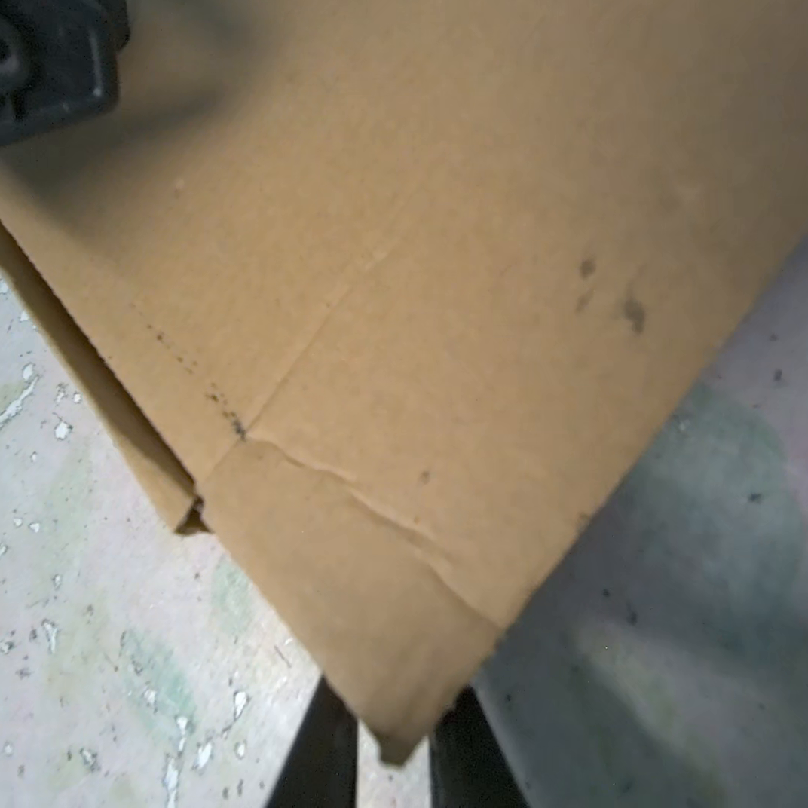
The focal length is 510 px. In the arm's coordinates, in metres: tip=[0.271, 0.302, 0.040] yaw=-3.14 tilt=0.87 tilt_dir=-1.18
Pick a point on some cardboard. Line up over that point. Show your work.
Cardboard: pixel (475, 146)
Going straight down, the gripper lands at: (428, 646)
Offset right in the picture ≈ 0.029 m
Offset up in the picture ≈ 0.080 m
Picture right, in the arm's axes = (cos(yaw), sin(yaw)) = (cos(-3.14), sin(-3.14)) = (-1.000, -0.002)
Picture up, in the arm's axes = (-sin(yaw), cos(yaw)) = (0.002, -1.000)
Move = offset right × picture right + offset up × picture up = 0.029 × (-1.000, -0.002) + 0.080 × (0.002, -1.000) = (-0.029, -0.080) m
New position = tip + move = (0.271, 0.302) + (-0.029, -0.080) = (0.242, 0.222) m
Distance to move = √((-0.029)² + (-0.080)²) = 0.085 m
Lined up before moving (within 0.02 m)? 0.085 ≥ 0.02, so no
